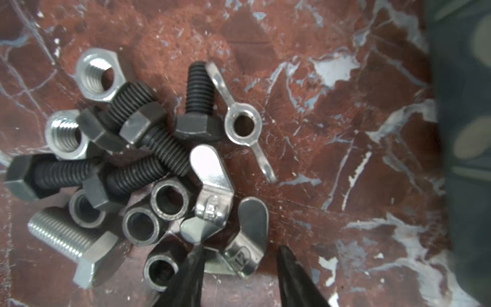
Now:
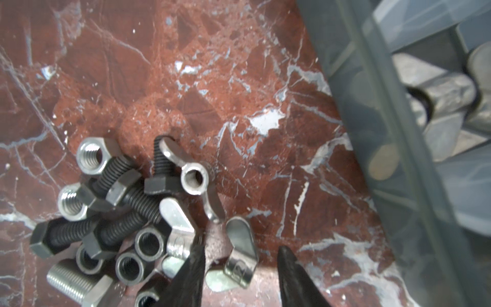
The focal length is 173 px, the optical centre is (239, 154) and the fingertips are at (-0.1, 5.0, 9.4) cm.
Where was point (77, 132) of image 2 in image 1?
[73, 44]
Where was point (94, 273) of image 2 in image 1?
[93, 227]
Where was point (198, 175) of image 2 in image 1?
[243, 122]
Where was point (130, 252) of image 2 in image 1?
[143, 207]
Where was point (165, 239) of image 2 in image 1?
[191, 196]
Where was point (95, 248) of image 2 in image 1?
[100, 196]
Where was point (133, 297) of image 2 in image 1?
[139, 259]
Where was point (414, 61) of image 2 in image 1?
out of view
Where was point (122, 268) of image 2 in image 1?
[131, 225]
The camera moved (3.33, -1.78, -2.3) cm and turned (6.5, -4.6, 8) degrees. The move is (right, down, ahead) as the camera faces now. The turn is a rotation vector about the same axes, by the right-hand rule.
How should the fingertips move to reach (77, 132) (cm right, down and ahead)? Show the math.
Match in image 1: (73, 44)
Lens distortion: small
Corrected for the turn = (73, 44) rotated by (-6.5, 4.6, -8) degrees = (95, 96)
Shift in y = 96 - 132 = -36 px
Pixels from centre = 96 - 154 = -58 px
Depth = (focal length * move down - pixels from centre * move ahead) / shift = (173 * (-1.78) - (-58) * (-2.3)) / (-36) = (-307.94 - 133.4) / (-36) = -441.34 / (-36) = 12.3 cm
Right of the camera = (x - centre x) * depth / focal length = (77 - 239) * 12.3 / 173 = -11.5 cm
Down from the camera = (y - centre y) * depth / focal length = (132 - 154) * 12.3 / 173 = -1.6 cm
From the fingertips = (right, down, depth) - fingertips = (-11.5, -1.6, 12.3) - (-0.1, 5.0, 9.4) = (-11.4, -6.6, 2.9) cm
Between the fingers? no
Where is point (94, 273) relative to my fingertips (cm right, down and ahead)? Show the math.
Match in image 1: (93, 227)
Lens distortion: small
Corrected for the turn = (93, 227) rotated by (-6.5, 4.6, -8) degrees = (120, 265)
Shift in x = 120 - 94 = 26 px
Pixels from centre = 120 - 239 = -119 px
Depth = (focal length * move right - pixels from centre * move ahead) / shift = (173 * 3.33 - (-119) * (-2.3)) / 26 = (576.09 - 273.7) / 26 = 302.39 / 26 = 11.6 cm
Right of the camera ≈ -9.7 cm
Down from the camera ≈ 7.5 cm
From the fingertips = (right, down, depth) - fingertips = (-9.7, 7.5, 11.6) - (-0.1, 5.0, 9.4) = (-9.6, 2.5, 2.2) cm
Between the fingers? no
